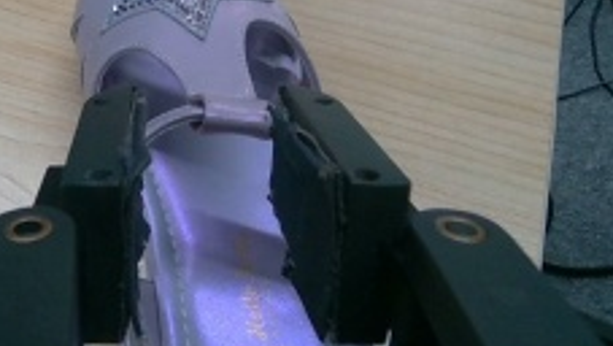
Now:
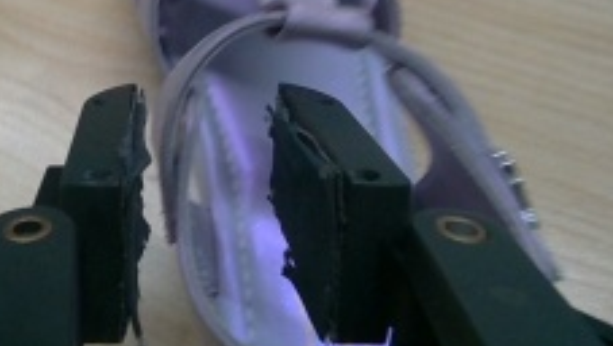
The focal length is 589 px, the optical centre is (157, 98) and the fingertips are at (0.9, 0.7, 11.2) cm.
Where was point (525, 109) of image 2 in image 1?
[439, 171]
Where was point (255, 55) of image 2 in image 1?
[186, 142]
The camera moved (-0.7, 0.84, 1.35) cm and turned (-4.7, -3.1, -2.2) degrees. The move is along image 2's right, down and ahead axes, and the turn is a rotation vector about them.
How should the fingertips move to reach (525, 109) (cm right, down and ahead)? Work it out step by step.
Match in image 1: (439, 171)
Lens distortion: small
Without the rotation = (439, 171) rotated by (4.7, 3.1, 2.2) degrees = (475, 135)
Disparity in x = 475 - 525 = -50 px
Pixels from centre = 475 - 157 = 318 px
Depth = (focal length * move right - pixels from centre * move ahead) / disparity = (589 * (-0.7) - 318 * 1.35) / (-50) = (-412.3 - 429.3) / (-50) = -841.6 / (-50) = 16.8 cm
Right of the camera = (x - centre x) * depth / focal length = (525 - 157) * 16.8 / 589 = 10.5 cm
Down from the camera = (y - centre y) * depth / focal length = (109 - 98) * 16.8 / 589 = 0.3 cm
From the fingertips = (right, down, depth) - fingertips = (10.5, 0.3, 16.8) - (0.9, 0.7, 11.2) = (9.6, -0.4, 5.6) cm
Between the fingers? no
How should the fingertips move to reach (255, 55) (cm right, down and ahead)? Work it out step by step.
Match in image 1: (186, 142)
Lens distortion: small
Without the rotation = (186, 142) rotated by (4.7, 3.1, 2.2) degrees = (217, 95)
Disparity in y = 95 - 55 = 40 px
Pixels from centre = 95 - 98 = -3 px
Depth = (focal length * move down - pixels from centre * move ahead) / disparity = (589 * 0.84 - (-3) * 1.35) / 40 = (494.76 - (-4.05)) / 40 = 498.81 / 40 = 12.5 cm
Right of the camera = (x - centre x) * depth / focal length = (255 - 157) * 12.5 / 589 = 2.1 cm
Down from the camera = (y - centre y) * depth / focal length = (55 - 98) * 12.5 / 589 = -0.9 cm
From the fingertips = (right, down, depth) - fingertips = (2.1, -0.9, 12.5) - (0.9, 0.7, 11.2) = (1.2, -1.6, 1.3) cm
Between the fingers? no
